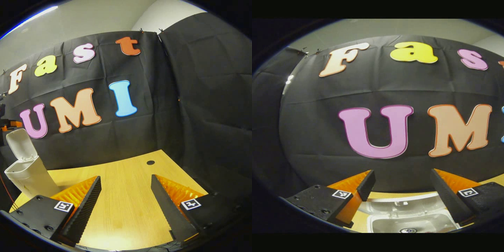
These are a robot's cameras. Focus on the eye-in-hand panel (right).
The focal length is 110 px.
**If you stretched a string from point x=355, y=136 straight to point x=411, y=73, how long would it be (centimetres)?**
Around 40.3 centimetres

**Point x=325, y=175 is how far from the camera (centimetres)?**
Around 53.9 centimetres

**In three-dimensional space, how far apart are point x=379, y=56 and point x=339, y=166 (centimetres)?**
Around 66.9 centimetres

**Depth estimate for point x=346, y=127, please. Report lengths in centimetres.**
Around 49.1 centimetres

**Which of the two, point x=411, y=73 or point x=339, y=166, is further from the camera?**
Point x=339, y=166

